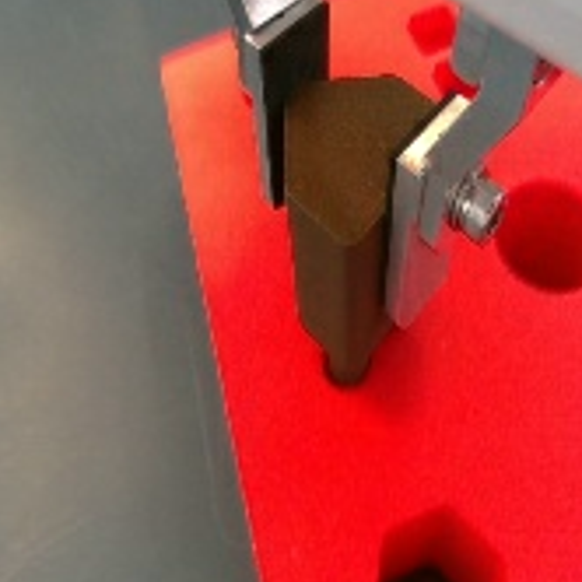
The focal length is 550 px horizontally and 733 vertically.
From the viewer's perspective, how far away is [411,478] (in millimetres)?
143

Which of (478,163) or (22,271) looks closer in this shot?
(478,163)

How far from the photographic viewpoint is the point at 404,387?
0.16m

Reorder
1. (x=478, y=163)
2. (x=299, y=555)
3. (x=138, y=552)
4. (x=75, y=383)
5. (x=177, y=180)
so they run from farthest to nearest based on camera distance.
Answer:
(x=177, y=180)
(x=75, y=383)
(x=138, y=552)
(x=299, y=555)
(x=478, y=163)

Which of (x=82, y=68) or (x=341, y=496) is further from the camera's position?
(x=82, y=68)

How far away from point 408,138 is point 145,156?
19.5cm

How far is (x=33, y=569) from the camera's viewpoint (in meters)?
0.20

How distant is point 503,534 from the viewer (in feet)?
0.44

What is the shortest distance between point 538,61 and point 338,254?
0.05 m

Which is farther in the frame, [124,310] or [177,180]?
[177,180]

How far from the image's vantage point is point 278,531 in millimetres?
142

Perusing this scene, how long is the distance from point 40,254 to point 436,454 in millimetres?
203

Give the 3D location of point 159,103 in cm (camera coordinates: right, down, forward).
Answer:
(-7.0, -7.5, 30.2)

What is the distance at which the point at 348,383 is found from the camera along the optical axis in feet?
0.52

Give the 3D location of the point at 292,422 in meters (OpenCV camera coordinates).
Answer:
(0.001, 0.028, 0.155)

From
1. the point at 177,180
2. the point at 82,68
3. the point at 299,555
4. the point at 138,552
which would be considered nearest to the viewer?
the point at 299,555

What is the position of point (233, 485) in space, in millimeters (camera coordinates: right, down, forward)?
(-21, 55, 202)

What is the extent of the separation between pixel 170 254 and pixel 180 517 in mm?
94

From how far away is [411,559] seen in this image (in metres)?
0.16

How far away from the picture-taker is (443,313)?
16.5 centimetres

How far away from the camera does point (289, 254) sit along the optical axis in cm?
18.2

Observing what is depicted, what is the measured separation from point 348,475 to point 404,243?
54mm

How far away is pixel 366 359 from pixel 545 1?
9.0 centimetres
